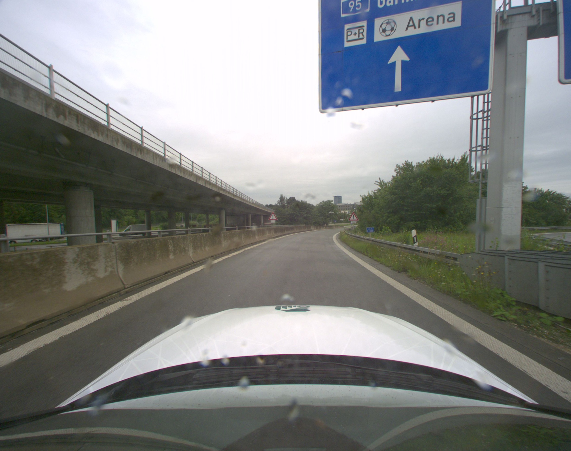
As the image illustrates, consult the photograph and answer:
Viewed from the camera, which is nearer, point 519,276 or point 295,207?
point 519,276

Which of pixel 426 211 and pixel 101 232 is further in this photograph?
pixel 426 211

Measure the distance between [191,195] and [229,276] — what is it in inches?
910

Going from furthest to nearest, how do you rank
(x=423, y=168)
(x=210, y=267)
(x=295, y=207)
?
(x=295, y=207)
(x=423, y=168)
(x=210, y=267)

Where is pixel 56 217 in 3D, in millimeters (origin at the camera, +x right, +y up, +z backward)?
(-69083, 2125, -63250)

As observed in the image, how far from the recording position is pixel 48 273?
11.0 feet

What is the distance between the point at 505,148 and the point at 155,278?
10.4 meters

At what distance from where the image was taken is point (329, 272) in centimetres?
667

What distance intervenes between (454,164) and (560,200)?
32680 millimetres

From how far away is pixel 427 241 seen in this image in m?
8.82

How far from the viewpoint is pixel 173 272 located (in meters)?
6.31

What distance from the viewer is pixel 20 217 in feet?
178

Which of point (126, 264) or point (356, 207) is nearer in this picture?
point (126, 264)

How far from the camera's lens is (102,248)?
4.29 metres

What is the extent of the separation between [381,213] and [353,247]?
34.0ft

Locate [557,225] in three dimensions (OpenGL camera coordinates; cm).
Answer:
(4478, -14, -3570)

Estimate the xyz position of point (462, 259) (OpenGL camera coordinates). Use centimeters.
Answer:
(408, -82, -503)

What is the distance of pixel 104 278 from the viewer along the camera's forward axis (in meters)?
4.26

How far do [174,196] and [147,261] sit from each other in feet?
62.7

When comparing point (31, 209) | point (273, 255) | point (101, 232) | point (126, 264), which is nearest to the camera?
point (126, 264)

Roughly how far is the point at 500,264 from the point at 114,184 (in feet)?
62.3

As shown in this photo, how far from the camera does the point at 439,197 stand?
1987cm

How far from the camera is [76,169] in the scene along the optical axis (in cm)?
1132
